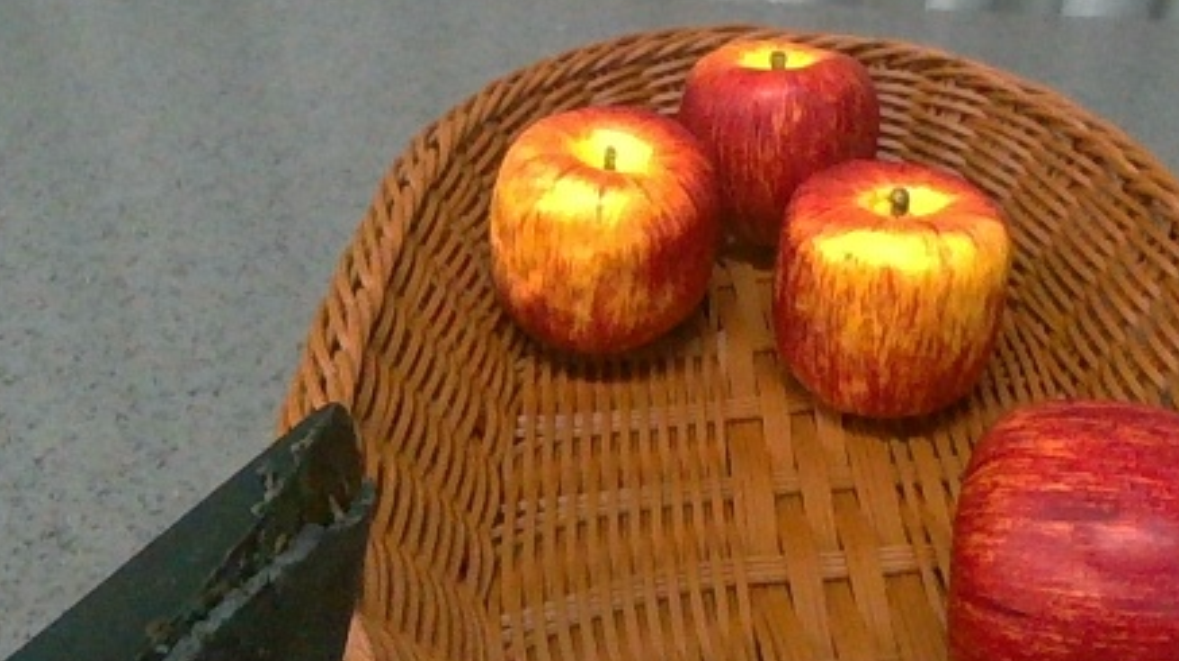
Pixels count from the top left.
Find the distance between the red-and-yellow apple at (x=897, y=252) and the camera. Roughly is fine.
28 centimeters
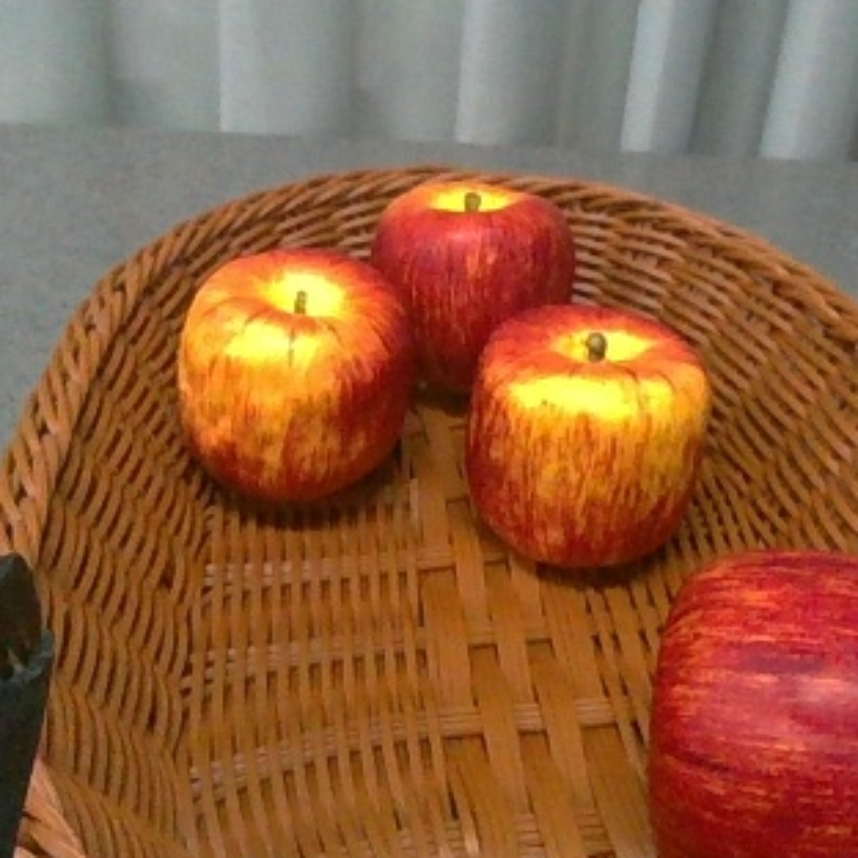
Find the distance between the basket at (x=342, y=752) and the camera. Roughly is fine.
25 centimeters
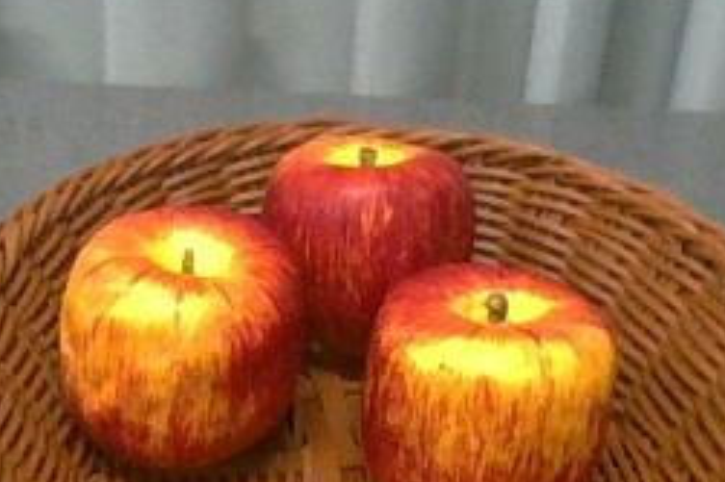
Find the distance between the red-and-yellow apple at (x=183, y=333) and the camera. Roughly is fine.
29 centimeters
